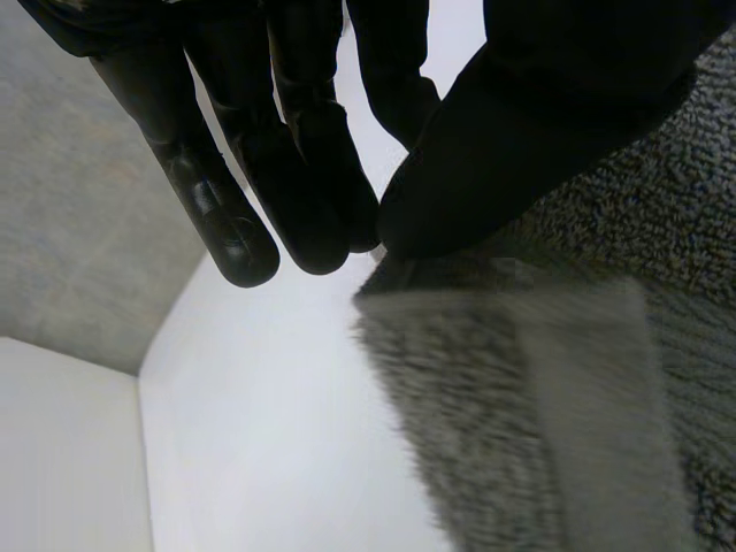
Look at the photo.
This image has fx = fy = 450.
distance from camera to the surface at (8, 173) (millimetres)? 572
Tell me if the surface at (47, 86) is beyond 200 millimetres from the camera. yes
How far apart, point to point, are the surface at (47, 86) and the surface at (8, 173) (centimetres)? 12.2
